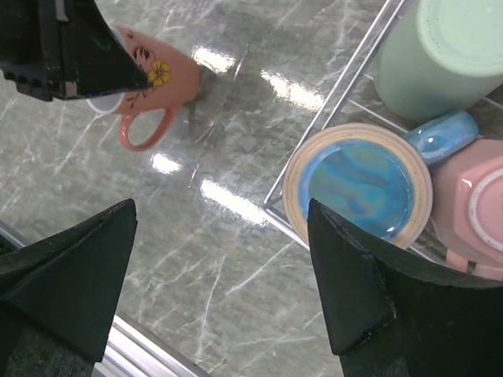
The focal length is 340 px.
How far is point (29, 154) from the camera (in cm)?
49.9
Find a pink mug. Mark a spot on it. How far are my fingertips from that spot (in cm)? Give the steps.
Where the fingertips would meet: pixel (219, 209), depth ≈ 14.9 cm
Pink mug: pixel (171, 72), depth ≈ 33.5 cm
Forward = object depth - fingertip depth = 33.5 - 14.9 = 18.6 cm
Right of the fingertips ≈ -5.3 cm
Down from the fingertips ≈ -11.1 cm
Total distance = √(forward² + right² + down²) = √(18.6² + (-5.3)² + (-11.1)²) = 22.3 cm
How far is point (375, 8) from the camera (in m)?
0.33
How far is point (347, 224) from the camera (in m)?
0.11
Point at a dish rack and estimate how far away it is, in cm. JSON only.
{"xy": [343, 103], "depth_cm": 34.7}
